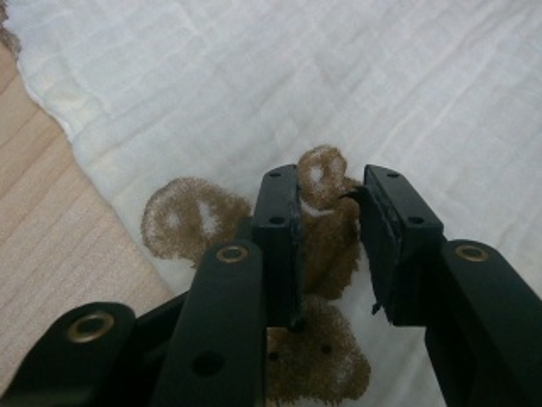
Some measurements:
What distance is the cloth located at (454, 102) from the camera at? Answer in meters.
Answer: approx. 0.123 m
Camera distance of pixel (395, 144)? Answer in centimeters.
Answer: approx. 11.9 cm
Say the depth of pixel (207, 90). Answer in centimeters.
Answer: approx. 12.7 cm
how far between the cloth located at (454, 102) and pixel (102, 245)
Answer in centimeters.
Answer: approx. 12.4 cm
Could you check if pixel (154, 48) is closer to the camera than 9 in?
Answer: yes
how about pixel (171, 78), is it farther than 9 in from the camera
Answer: no
